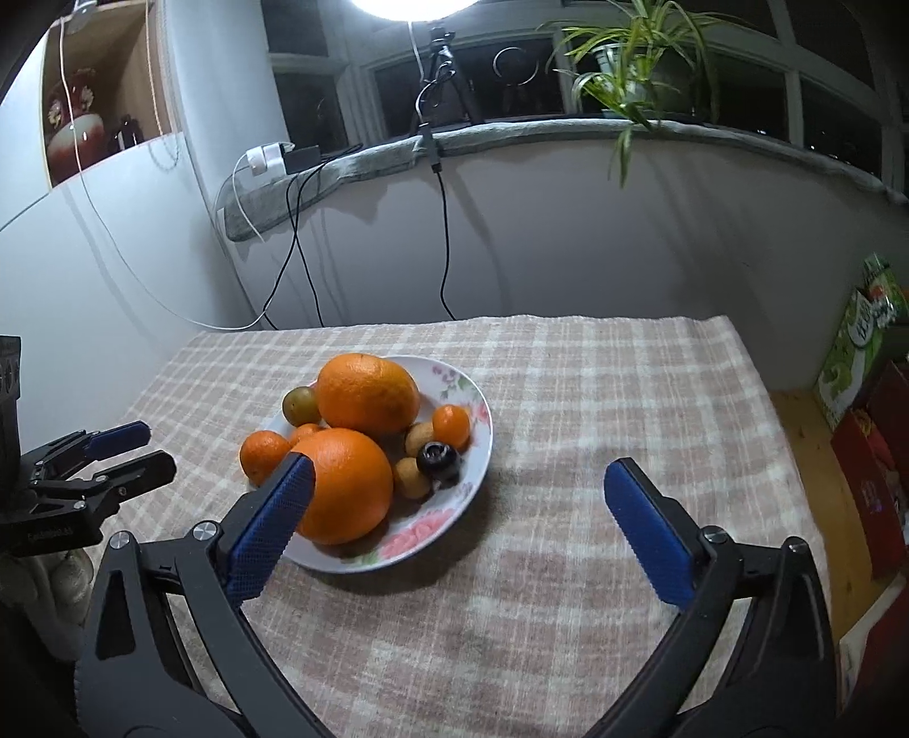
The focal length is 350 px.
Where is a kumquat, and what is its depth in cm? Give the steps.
Pixel: (450, 426)
Endpoints: (432, 428), (470, 428)
Size in the image = 470 − 432 = 38 px
Actual size ≈ 2.3 cm
Distance = focal length × actual size ÷ size in the image = 350 × 2.3 ÷ 38 = 21.2 cm
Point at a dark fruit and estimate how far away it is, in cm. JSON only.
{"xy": [436, 457], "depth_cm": 18.8}
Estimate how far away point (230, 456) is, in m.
0.271
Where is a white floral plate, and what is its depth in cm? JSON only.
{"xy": [415, 540], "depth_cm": 16.0}
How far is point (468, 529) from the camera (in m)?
0.187
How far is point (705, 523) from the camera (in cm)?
15.0
